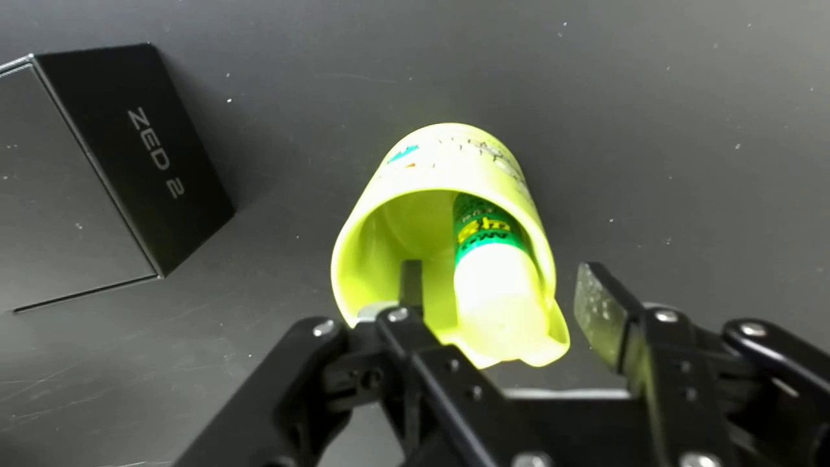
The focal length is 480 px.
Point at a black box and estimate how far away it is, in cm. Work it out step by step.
Position in the image: (117, 162)
Opposite edges: (95, 50), (119, 285)
Size in the image = √((119 − 95)² + (285 − 50)²) = 236 px
Real size ≈ 10.7 cm
Distance = focal length × real size ÷ size in the image = 480 × 10.7 ÷ 236 = 21.8 cm
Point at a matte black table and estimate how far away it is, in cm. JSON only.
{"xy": [681, 98], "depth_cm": 24.0}
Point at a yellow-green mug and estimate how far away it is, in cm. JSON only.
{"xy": [447, 162], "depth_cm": 18.6}
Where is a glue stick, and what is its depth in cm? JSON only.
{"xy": [497, 272], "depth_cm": 17.4}
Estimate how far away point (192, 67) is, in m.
0.256
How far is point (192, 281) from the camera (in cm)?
31.8
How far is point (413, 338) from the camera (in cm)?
11.2
